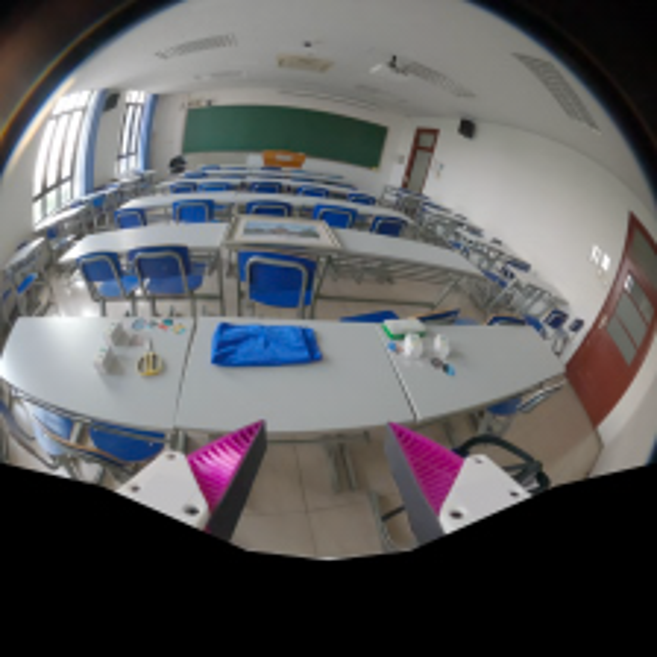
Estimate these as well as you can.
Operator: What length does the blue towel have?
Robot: approximately 0.305 metres
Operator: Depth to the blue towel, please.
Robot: approximately 0.700 metres
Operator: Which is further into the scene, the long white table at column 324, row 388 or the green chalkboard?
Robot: the green chalkboard
